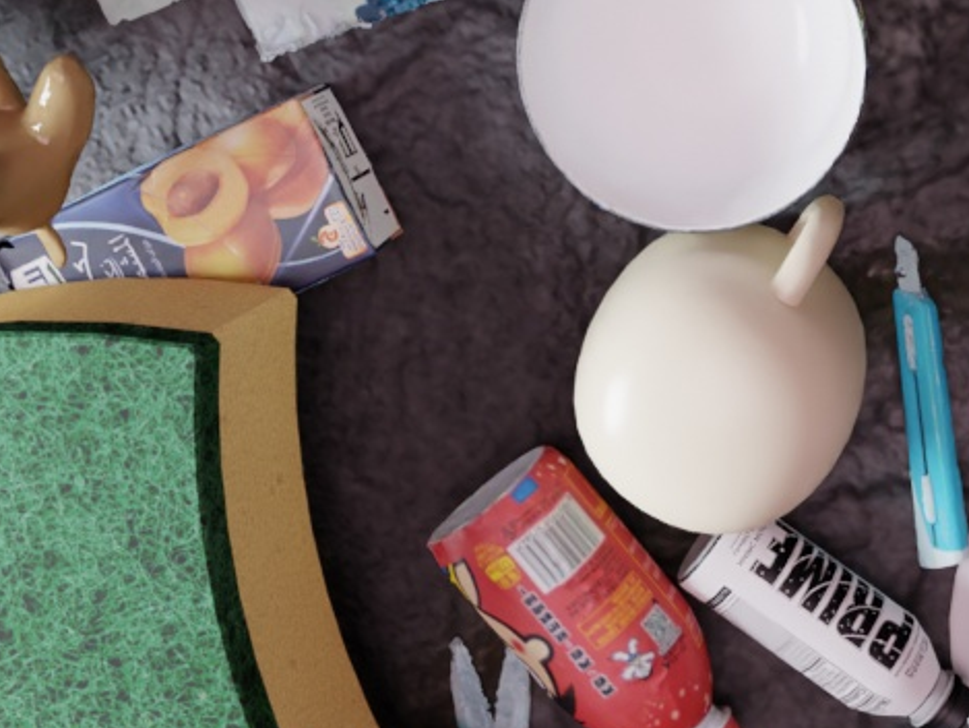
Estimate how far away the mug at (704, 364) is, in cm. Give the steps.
Edge pixels: (723, 229), (723, 535)
Physical size ≈ 10.2 cm
Size in pixels = 535 - 229 = 306 px
Focal length ≈ 1900 px
Distance = focal length × physical size / size in pixels = 1900 × 10.2 / 306 = 63.3 cm
